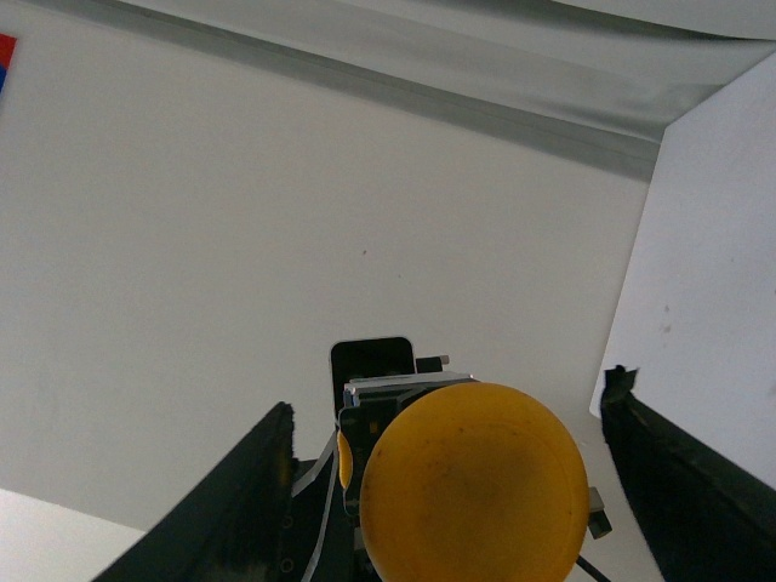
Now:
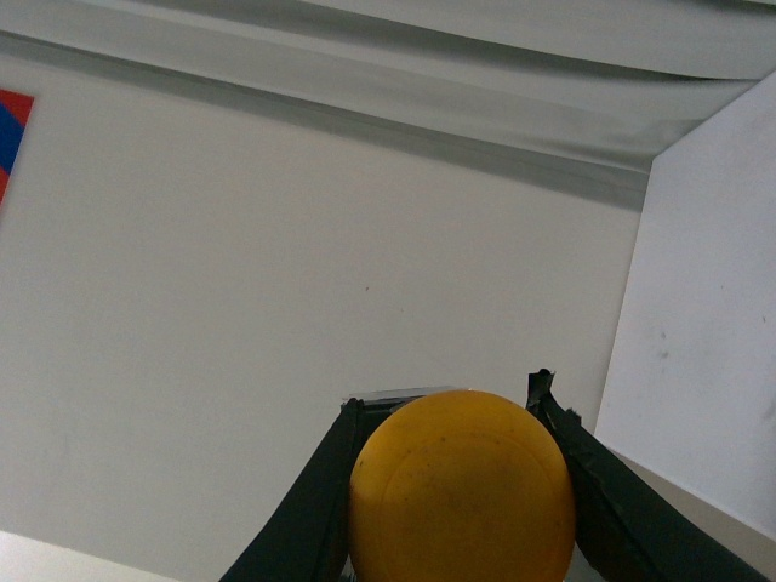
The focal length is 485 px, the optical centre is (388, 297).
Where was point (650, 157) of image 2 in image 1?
[663, 124]
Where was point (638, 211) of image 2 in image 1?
[646, 182]
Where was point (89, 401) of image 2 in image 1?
[77, 359]
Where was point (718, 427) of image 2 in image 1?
[718, 401]
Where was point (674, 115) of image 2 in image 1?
[692, 79]
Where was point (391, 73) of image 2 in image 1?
[396, 24]
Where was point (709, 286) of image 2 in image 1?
[718, 259]
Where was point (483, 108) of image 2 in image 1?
[491, 66]
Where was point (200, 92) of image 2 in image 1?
[195, 40]
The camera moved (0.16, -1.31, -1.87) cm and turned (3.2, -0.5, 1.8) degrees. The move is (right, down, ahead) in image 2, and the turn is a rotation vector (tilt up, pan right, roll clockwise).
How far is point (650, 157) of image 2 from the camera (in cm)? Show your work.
Same point in image 1: (663, 124)
Lens distortion: small
Without the rotation = (663, 124) rotated by (-3.2, 0.5, -1.8) degrees = (658, 145)
Disparity in y = 145 - 157 = -12 px
Pixels from centre = 145 - 297 = -152 px
Depth = (focal length × move down - pixels from centre × move ahead) / disparity = (485 × (-1.31) - (-152) × (-1.87)) / (-12) = (-635.35 - 284.24) / (-12) = -919.59 / (-12) = 76.6 cm
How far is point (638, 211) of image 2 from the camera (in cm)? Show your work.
Same point in image 1: (646, 182)
Lens distortion: small
Without the rotation = (646, 182) rotated by (-3.2, 0.5, -1.8) degrees = (645, 202)
Disparity in y = 202 - 211 = -9 px, too small to triangulate
Depth ≈ 80.9 cm
